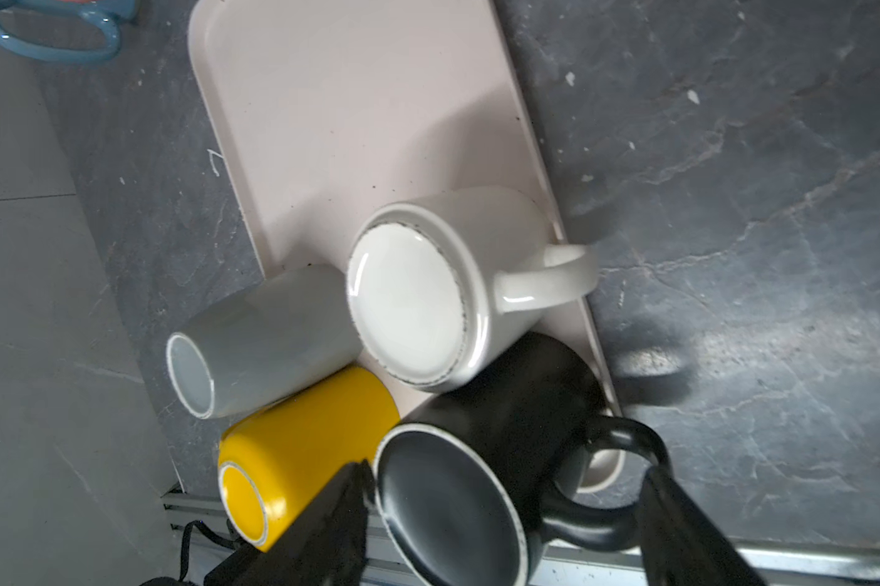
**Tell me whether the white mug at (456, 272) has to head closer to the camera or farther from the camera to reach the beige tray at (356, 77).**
farther

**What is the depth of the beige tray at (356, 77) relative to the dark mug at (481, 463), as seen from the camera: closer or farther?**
farther

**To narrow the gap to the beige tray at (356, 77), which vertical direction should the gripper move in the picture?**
up

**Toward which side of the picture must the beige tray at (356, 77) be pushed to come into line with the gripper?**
right

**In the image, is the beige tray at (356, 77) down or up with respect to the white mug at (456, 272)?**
up

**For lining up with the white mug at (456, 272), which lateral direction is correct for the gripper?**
left

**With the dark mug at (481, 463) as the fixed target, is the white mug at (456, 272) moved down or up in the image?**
down

